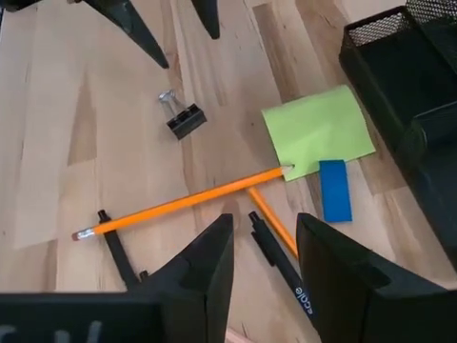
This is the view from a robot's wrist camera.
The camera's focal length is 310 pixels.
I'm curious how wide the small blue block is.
About 2.0 centimetres
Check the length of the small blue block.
About 4.9 centimetres
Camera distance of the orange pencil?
About 24.8 centimetres
